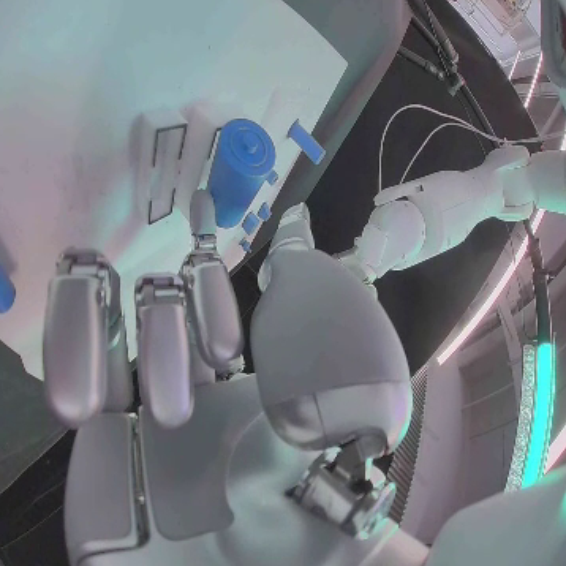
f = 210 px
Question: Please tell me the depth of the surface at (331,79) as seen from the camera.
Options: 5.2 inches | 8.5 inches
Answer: 8.5 inches

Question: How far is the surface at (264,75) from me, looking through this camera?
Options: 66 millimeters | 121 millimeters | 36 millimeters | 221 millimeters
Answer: 121 millimeters

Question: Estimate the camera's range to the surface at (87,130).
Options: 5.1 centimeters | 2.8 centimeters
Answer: 5.1 centimeters

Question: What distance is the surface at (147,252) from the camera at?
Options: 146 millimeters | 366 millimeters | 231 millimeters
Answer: 146 millimeters

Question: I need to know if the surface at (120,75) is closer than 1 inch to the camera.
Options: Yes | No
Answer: No

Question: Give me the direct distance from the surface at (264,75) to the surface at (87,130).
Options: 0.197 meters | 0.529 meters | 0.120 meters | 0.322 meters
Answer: 0.120 meters

